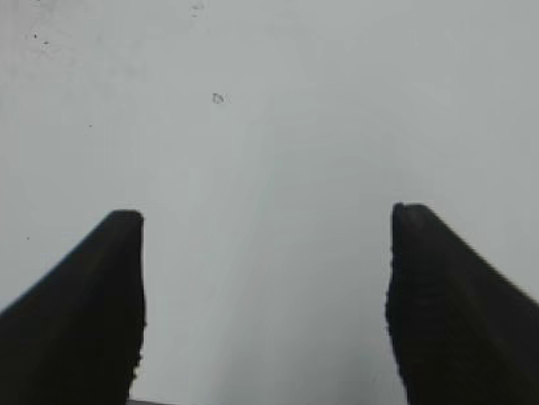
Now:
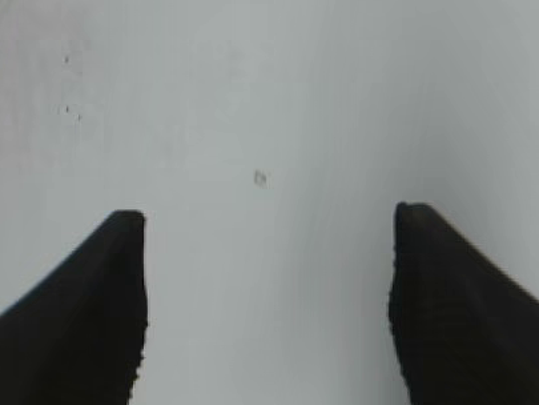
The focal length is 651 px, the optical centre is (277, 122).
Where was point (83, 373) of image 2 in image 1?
on the gripper
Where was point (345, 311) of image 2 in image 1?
[294, 206]
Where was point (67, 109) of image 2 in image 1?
[34, 37]
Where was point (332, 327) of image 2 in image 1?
[281, 219]
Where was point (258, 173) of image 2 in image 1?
[216, 95]
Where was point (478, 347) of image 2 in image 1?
on the gripper
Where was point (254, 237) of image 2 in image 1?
[210, 144]
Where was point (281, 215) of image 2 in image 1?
[236, 128]
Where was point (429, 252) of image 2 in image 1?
on the gripper
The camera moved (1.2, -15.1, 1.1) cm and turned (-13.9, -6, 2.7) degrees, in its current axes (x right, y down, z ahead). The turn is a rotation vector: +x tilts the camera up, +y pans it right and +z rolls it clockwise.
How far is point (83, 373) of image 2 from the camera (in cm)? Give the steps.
Match in image 1: it moves with the camera, so can't triangulate
Depth ≈ 8.4 cm
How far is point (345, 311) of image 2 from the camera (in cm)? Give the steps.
Match in image 1: (294, 206)
Lens distortion: small
Without the rotation = (294, 206) rotated by (13.9, 6, -2.7) degrees = (363, 45)
Disparity in y = 45 - 311 = -266 px
Pixels from centre = 45 - 122 = -77 px
Depth = (focal length * move down - pixels from centre * move ahead) / disparity = (651 * (-15.1) - (-77) * 1.1) / (-266) = (-9830.1 - (-84.7)) / (-266) = -9745.4 / (-266) = 36.6 cm
